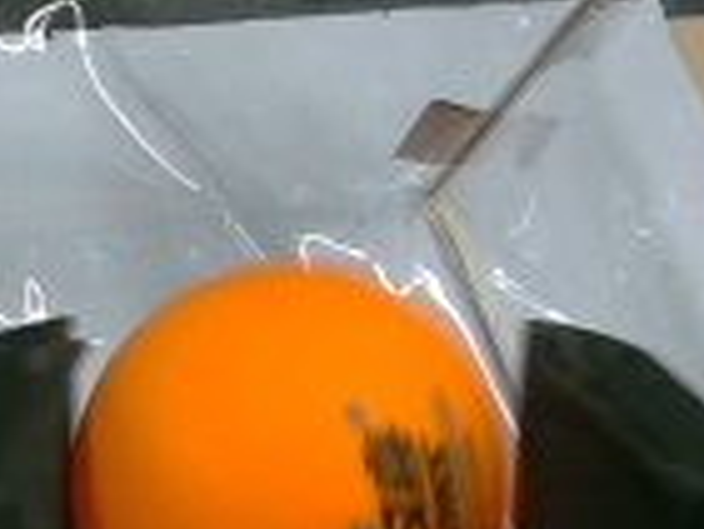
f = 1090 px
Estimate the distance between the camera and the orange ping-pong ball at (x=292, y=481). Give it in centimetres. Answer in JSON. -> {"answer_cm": 7.8}
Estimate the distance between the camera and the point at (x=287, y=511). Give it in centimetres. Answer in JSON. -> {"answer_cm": 7.8}
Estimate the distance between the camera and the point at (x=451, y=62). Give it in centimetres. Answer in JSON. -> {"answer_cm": 40.2}
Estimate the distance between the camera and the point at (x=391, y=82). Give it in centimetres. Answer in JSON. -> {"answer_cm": 38.9}
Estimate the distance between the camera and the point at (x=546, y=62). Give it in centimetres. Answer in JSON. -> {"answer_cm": 29.4}
